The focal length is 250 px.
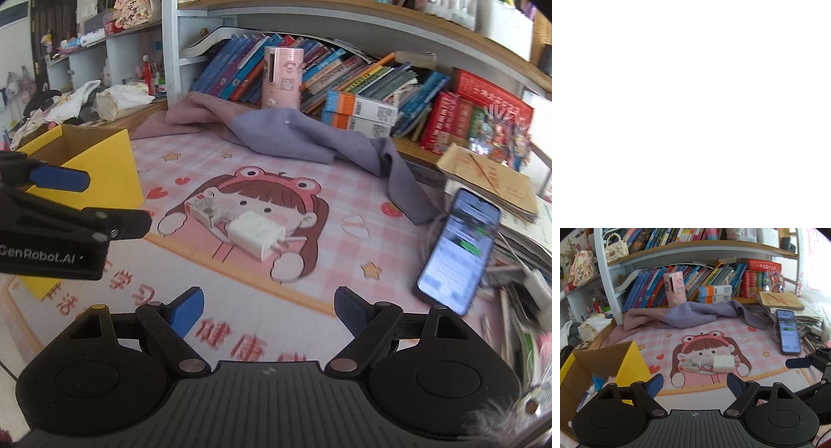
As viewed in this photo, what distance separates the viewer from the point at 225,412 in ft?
0.133

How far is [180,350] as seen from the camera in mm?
62

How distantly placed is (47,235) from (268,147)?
42.1cm

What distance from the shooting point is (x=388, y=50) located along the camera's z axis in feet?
1.573

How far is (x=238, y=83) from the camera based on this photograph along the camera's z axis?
0.584 m

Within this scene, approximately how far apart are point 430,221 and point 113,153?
0.460 metres

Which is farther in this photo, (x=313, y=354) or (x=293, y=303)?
(x=293, y=303)

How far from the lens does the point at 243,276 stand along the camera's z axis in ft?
0.866

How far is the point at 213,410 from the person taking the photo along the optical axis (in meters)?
0.041

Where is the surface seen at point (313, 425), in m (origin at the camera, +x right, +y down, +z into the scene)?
(0.009, 0.037, 0.038)

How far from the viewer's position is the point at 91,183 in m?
0.250

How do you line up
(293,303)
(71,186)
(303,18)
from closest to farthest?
(71,186) → (293,303) → (303,18)

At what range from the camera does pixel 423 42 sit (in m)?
0.422

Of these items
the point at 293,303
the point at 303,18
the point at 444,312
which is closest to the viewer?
the point at 444,312

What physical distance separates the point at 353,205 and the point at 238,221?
178mm

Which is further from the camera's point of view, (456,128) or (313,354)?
(456,128)

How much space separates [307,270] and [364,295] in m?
0.068

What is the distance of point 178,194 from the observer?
1.210 ft

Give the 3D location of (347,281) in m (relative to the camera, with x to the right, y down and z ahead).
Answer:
(0.086, 0.056, 0.263)

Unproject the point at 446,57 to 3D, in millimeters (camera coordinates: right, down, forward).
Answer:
(451, -432, 417)

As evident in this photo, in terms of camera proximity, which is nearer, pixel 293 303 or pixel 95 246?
pixel 95 246

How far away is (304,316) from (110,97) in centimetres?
60.6

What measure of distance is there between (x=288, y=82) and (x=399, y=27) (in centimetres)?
29.2
